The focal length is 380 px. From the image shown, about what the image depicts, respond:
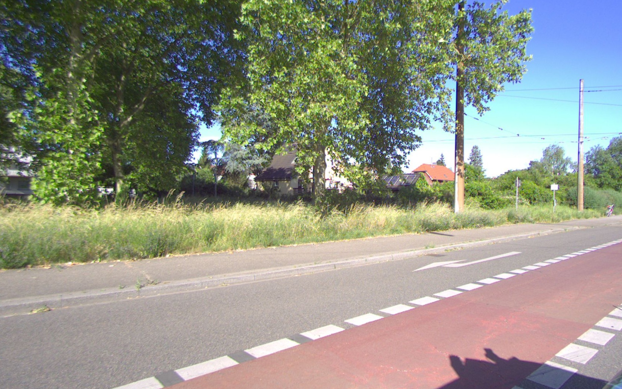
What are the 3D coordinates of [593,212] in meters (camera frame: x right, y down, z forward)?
(20.73, 1.29, 27.17)

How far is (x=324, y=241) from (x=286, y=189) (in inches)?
1257

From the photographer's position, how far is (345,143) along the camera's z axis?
11.9 metres

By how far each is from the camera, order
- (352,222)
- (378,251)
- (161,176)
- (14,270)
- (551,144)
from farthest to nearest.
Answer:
1. (551,144)
2. (161,176)
3. (352,222)
4. (378,251)
5. (14,270)

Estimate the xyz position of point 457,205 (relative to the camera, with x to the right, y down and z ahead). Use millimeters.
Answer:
(7571, 546, 19215)

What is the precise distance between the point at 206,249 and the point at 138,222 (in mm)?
1612

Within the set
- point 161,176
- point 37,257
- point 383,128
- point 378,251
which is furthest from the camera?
point 161,176

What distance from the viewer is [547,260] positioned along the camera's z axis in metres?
9.15

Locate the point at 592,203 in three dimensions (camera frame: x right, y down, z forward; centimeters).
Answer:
(2453, 72, 3219)

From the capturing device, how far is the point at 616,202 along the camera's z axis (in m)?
35.9

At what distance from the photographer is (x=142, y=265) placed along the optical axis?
24.5ft

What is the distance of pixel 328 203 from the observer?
15.6 metres

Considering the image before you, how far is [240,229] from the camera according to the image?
10.1 meters

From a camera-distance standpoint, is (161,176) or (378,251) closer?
(378,251)

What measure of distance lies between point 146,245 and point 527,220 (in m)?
19.9

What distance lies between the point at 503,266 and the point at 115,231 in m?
8.54

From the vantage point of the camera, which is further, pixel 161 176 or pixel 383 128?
pixel 161 176

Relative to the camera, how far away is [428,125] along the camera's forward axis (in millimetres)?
15138

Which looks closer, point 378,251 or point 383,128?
point 378,251

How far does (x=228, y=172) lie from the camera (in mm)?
53150

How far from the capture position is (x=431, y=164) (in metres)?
77.5

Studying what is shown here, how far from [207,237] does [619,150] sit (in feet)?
205

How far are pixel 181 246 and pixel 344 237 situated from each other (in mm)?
5014
